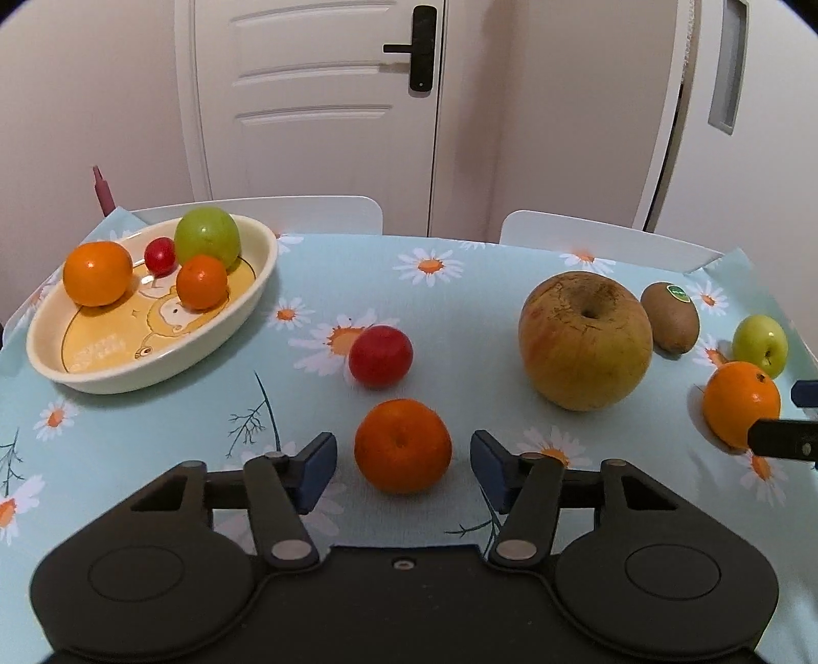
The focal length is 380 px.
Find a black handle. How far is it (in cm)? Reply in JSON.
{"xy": [422, 40], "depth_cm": 78.0}
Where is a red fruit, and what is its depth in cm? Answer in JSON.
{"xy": [382, 353], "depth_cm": 18.4}
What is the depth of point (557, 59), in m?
0.508
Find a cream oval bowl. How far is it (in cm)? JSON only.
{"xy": [183, 349], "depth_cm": 16.5}
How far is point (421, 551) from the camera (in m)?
0.061
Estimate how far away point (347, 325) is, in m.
0.234
